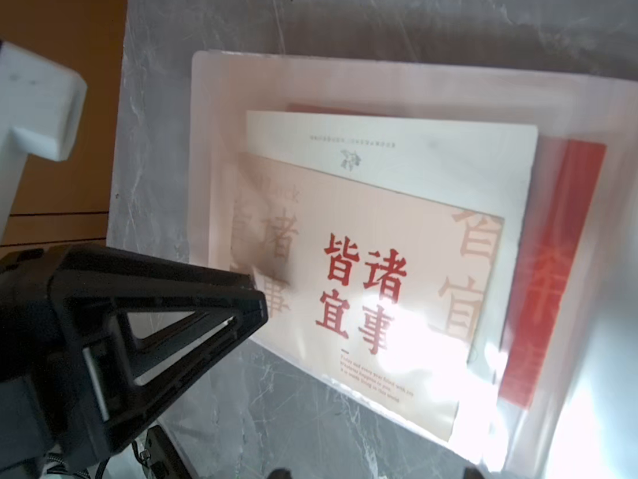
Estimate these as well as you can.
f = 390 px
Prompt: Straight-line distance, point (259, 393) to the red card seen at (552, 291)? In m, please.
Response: 0.230 m

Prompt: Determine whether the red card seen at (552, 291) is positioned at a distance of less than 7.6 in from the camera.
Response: yes

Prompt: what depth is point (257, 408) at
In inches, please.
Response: 11.8 in

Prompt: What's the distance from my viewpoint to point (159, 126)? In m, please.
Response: 0.371 m

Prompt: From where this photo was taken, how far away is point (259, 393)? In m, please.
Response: 0.296 m

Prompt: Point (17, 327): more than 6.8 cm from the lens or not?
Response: yes

